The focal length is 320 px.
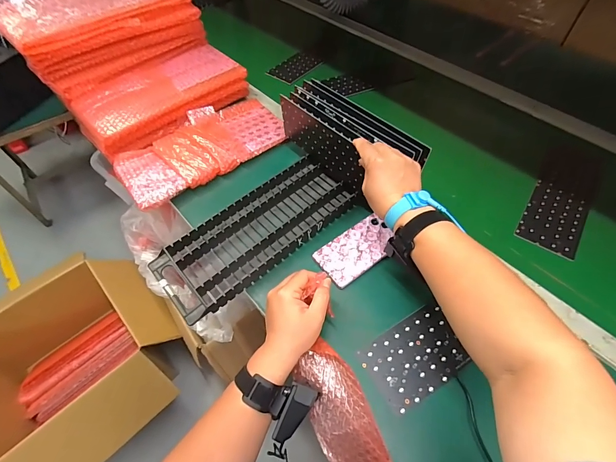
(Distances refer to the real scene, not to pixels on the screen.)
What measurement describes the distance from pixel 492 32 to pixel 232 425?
1.43 metres

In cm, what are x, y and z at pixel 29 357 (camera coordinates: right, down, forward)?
(-95.1, 43.3, 110.2)

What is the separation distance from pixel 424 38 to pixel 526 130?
30.72 inches

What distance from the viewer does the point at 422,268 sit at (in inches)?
15.29

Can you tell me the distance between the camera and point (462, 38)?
1.22 meters

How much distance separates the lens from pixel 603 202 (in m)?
1.16

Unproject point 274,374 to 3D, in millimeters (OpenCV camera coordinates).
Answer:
(-42, 181, 407)

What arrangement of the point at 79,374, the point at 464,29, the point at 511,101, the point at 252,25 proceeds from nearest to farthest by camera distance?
the point at 511,101 < the point at 79,374 < the point at 464,29 < the point at 252,25

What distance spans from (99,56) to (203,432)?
0.73 metres

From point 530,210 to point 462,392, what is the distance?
14.40 inches

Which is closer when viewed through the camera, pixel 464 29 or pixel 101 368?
pixel 101 368

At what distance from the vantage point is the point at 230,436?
0.39 metres

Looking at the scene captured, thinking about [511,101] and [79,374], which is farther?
[79,374]

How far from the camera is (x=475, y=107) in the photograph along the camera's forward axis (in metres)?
0.79

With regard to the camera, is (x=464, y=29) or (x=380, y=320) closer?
(x=380, y=320)

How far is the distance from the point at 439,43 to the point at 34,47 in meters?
1.28

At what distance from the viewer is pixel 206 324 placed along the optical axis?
89.4cm

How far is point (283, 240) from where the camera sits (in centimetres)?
56.1

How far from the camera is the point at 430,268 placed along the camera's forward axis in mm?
378

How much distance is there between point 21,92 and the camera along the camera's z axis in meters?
1.19

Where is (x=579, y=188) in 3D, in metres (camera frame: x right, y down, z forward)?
(0.515, -0.081, 0.613)

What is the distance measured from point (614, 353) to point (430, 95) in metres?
0.67

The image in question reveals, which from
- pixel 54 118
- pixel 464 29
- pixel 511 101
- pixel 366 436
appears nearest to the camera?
pixel 366 436
